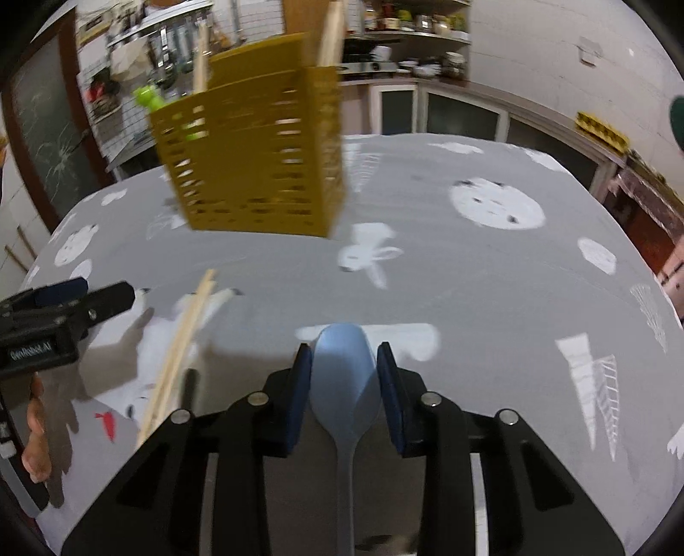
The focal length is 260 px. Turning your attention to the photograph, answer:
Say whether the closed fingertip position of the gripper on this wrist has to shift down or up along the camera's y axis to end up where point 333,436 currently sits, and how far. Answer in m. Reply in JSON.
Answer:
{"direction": "down", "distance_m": 0.030}

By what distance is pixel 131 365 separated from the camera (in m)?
0.136

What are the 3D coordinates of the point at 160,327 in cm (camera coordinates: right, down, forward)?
(-13.4, 3.4, 15.7)

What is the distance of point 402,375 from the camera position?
9.3 centimetres

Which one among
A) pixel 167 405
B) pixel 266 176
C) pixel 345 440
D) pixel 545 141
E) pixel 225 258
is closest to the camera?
pixel 345 440

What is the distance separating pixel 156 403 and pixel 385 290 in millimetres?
165

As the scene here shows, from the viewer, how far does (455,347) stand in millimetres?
138

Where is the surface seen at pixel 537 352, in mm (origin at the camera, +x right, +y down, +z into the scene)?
(121, 44, 127)

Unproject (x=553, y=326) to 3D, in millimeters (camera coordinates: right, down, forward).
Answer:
(145, 31, 137)

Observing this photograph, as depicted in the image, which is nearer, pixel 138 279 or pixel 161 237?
pixel 138 279

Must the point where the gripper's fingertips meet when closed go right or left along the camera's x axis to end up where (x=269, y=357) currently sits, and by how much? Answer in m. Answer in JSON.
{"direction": "left", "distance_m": 0.043}

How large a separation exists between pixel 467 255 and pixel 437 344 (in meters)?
0.081

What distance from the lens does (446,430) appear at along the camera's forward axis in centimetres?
6.1

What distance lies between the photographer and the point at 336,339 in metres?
0.120

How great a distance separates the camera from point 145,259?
0.692 ft

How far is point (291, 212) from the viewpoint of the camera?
0.651ft

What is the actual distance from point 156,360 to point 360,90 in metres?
1.350

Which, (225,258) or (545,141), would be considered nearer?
(225,258)

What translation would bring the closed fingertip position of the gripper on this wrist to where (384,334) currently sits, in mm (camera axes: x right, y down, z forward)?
(23, -6, 19)

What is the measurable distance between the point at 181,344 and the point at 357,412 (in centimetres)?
11.9

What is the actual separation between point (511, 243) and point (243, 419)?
0.735ft

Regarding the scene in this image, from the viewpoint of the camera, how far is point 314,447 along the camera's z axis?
0.109 m

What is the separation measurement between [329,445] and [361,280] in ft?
0.344

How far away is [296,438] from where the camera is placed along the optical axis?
0.235 ft

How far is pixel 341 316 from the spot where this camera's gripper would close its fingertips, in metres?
0.033

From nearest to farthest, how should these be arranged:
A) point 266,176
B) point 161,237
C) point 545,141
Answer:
point 266,176
point 161,237
point 545,141

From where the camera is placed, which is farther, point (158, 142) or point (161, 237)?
point (161, 237)
